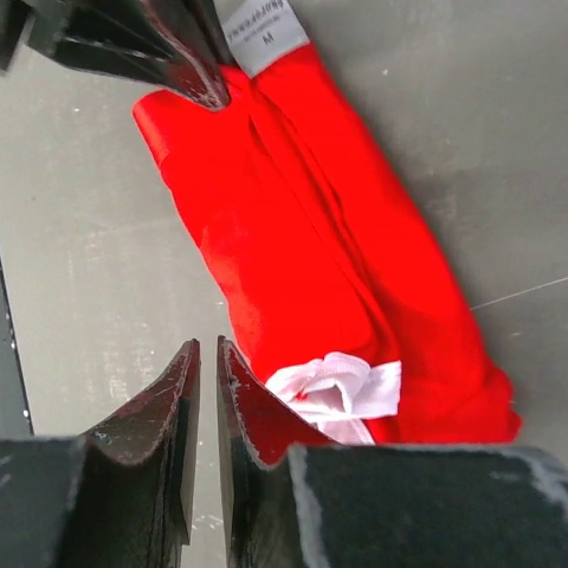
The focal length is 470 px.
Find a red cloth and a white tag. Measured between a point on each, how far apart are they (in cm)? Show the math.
Red cloth: at (327, 263), depth ≈ 18.9 cm
White tag: at (263, 30), depth ≈ 20.2 cm
Difference across the image ≈ 10.6 cm
Depth difference = 20.2 - 18.9 = 1.3 cm
Total distance = sqrt(difference across the image^2 + depth difference^2) = sqrt(10.6^2 + 1.3^2) = 10.7 cm
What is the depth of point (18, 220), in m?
0.325
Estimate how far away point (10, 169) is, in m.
0.321
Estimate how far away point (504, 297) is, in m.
0.183
